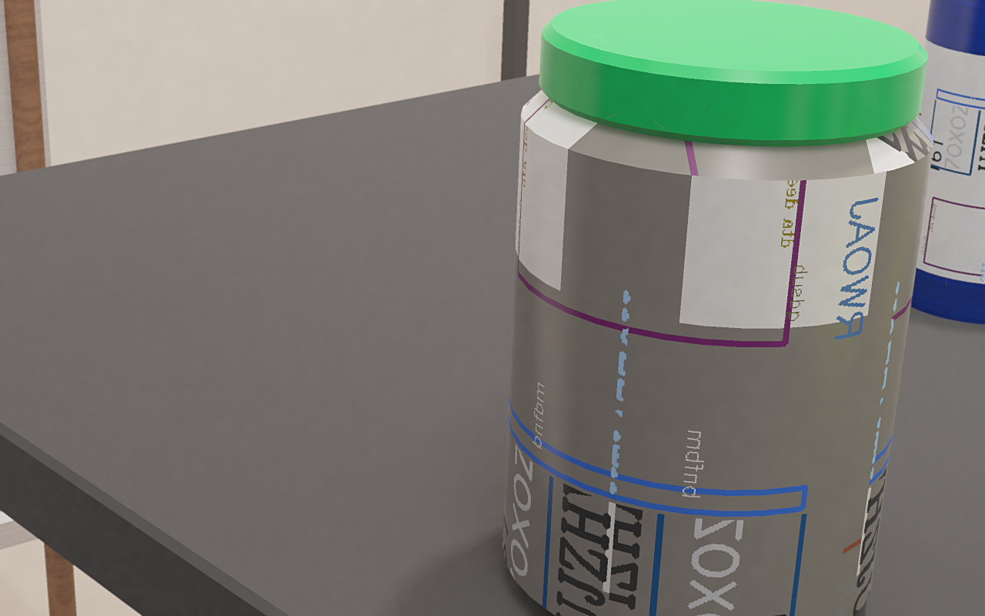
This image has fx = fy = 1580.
- is the spot at (441,75) nearer to camera compared to the jar at pixel (710,306)
- Nope
- Which one's nearer, the spot at (348,286) or the spot at (581,191)? Reply in plain English.
- Closer: the spot at (581,191)
- Please estimate how far the jar at pixel (710,306) lies from the spot at (259,474). I need it in meters. Reply in plain English.
- That's roughly 0.161 metres.
- Is it more than 0.7 metres from the camera to the spot at (709,570)?
- Nope
- How far is the spot at (581,191) to the spot at (348,286), in meters? Reply in plain English.
- Straight line: 0.253 metres.
- What's the distance from my viewpoint to the spot at (259,474), in meters? Reply in plain English.
- Looks like 0.425 metres.
